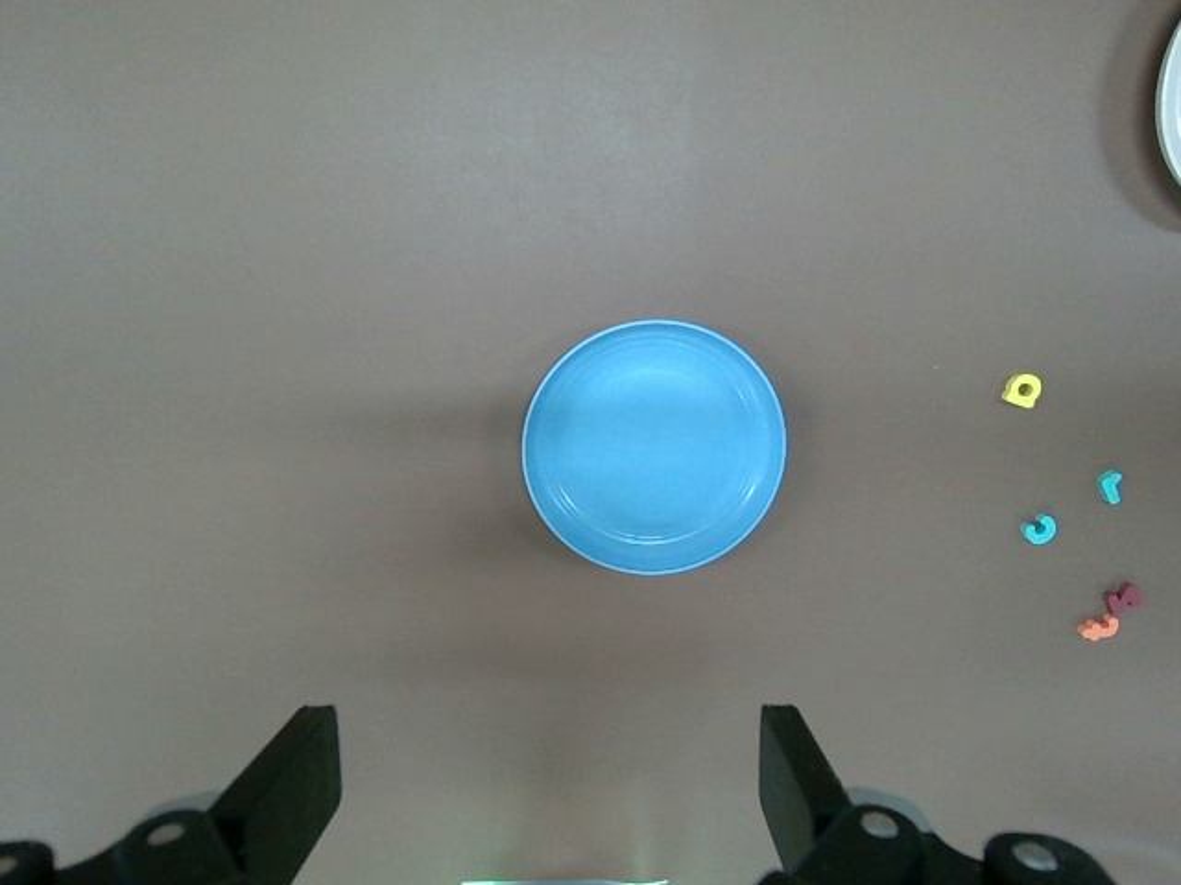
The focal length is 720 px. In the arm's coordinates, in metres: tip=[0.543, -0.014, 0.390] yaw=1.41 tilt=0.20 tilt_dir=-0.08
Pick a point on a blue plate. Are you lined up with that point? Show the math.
Blue plate: at (654, 447)
Spot straight below the gripper: (573, 385)
Gap right in the image ≈ 0.062 m
Gap up in the image ≈ -0.052 m
Image right, in the arm's axes = (cos(yaw), sin(yaw)) = (cos(1.41), sin(1.41)) = (0.160, 0.987)
Image up, in the arm's axes = (-sin(yaw), cos(yaw)) = (-0.987, 0.160)
Move = gap right * image right + gap up * image up = 0.062 * (0.160, 0.987) + (-0.052) * (-0.987, 0.160) = (0.061, 0.053) m
Goal = tip + move = (0.543, -0.014) + (0.061, 0.053) = (0.604, 0.039) m
Length of the move = sqrt(0.061^2 + 0.053^2) = 0.081 m
Lined up (within 0.02 m)? 0.081 >= 0.02, so no
